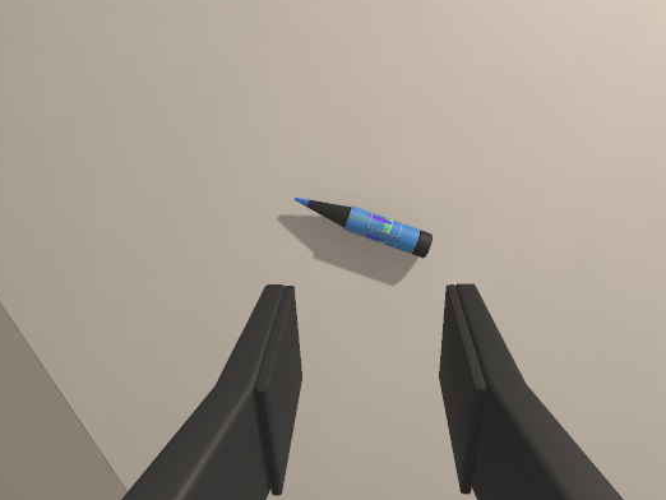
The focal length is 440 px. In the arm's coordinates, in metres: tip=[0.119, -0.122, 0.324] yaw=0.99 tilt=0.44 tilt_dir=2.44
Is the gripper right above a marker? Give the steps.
Marker: at (374, 226)
Where the gripper would land: (352, 245)
Error right in the picture ≈ 0.015 m
Error up in the picture ≈ 0.014 m
Picture right, in the arm's axes = (cos(yaw), sin(yaw)) = (cos(0.99), sin(0.99)) = (0.549, 0.836)
Picture up, in the arm's axes = (-sin(yaw), cos(yaw)) = (-0.836, 0.549)
Move = error right × picture right + error up × picture up = 0.015 × (0.549, 0.836) + 0.014 × (-0.836, 0.549) = (-0.003, 0.020) m
Goal = tip + move = (0.119, -0.122) + (-0.003, 0.020) = (0.116, -0.102) m
Length of the move = √((-0.003)² + 0.020²) = 0.02022 m
Lined up (within 0.02 m)? 0.02022 ≥ 0.02, so no
